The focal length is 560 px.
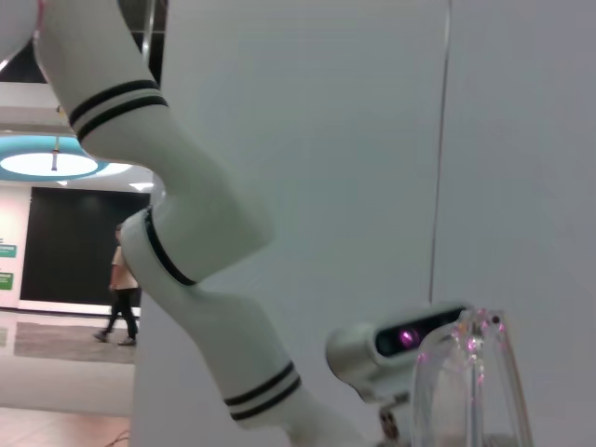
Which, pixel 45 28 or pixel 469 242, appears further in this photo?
pixel 469 242

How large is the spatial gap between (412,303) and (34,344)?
307.2 centimetres

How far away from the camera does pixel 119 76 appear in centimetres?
37.5

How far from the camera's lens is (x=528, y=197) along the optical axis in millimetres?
674

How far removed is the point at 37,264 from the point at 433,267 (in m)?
3.313

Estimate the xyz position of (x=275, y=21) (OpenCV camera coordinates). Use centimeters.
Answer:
(-3.7, -25.7, 71.6)

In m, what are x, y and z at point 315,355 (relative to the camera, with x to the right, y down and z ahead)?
(0.013, 0.158, 0.684)

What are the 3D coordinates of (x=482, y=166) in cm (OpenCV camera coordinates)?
(21.4, -7.1, 67.8)

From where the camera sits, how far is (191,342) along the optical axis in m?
0.697

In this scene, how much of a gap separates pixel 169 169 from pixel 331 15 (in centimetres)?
42.1

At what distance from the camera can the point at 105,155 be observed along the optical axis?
0.376 meters

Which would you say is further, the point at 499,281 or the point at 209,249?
the point at 499,281

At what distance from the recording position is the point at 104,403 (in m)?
2.440

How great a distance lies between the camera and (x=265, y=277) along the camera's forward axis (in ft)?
2.272

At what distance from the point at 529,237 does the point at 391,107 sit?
225 mm

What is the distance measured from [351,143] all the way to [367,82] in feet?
0.258

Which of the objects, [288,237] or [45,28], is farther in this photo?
[288,237]

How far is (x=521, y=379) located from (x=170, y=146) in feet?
1.668

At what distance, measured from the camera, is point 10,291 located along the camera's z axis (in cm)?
345.0

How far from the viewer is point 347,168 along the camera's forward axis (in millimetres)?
690

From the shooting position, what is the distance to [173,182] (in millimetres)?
378
